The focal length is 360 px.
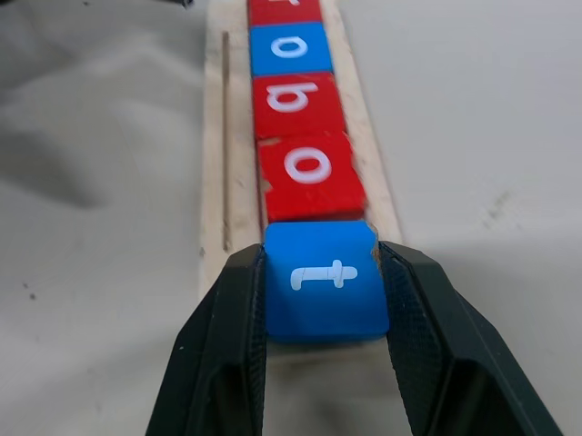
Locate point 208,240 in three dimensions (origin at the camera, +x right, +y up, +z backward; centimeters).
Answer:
(-2.5, -0.7, -11.6)

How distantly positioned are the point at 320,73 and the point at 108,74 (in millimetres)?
93

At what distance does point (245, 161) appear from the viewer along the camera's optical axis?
0.421ft

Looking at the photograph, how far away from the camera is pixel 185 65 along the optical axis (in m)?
0.156

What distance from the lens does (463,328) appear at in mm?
62

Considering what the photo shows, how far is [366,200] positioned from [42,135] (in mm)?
128

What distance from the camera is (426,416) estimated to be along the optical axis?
0.066 m

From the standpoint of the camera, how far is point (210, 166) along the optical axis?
0.425 ft

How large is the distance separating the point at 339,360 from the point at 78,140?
125 millimetres

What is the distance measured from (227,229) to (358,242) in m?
0.045

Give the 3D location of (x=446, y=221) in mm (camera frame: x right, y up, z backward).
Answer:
(51, -1, -115)

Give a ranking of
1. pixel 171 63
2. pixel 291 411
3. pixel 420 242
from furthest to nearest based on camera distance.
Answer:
pixel 171 63 → pixel 420 242 → pixel 291 411

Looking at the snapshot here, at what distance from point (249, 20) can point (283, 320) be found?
134mm

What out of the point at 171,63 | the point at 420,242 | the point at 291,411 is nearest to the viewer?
the point at 291,411

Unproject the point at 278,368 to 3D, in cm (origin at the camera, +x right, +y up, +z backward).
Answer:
(-0.2, -4.1, -9.7)

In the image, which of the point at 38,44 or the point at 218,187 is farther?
the point at 38,44

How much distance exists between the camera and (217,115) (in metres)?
0.140

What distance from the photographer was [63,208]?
12.5 centimetres

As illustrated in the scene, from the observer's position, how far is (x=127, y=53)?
0.163 m

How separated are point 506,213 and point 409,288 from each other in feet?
0.215

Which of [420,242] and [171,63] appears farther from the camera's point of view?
[171,63]

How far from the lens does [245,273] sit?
0.078m

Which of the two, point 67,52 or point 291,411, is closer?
point 291,411
